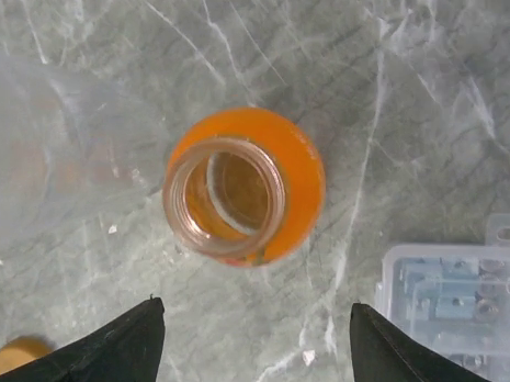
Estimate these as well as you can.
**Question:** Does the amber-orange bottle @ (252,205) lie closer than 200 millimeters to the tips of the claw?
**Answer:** Yes

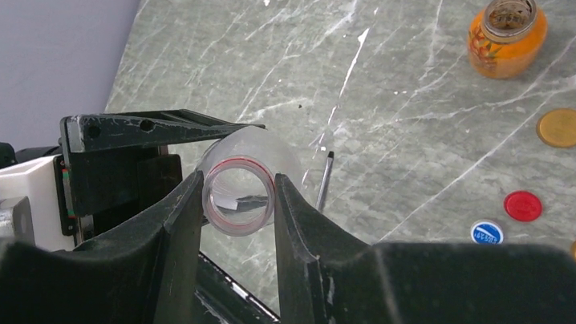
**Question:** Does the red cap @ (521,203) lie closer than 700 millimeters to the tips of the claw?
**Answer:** Yes

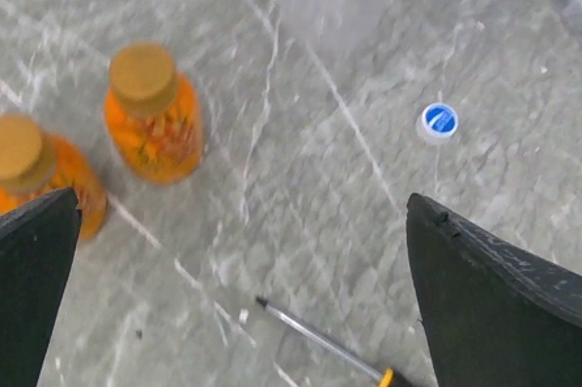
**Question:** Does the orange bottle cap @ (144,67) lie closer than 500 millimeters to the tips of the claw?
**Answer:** Yes

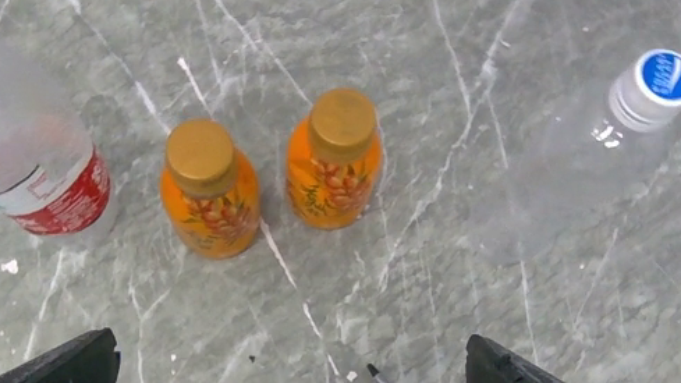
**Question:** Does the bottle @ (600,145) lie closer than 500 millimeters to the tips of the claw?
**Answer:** Yes

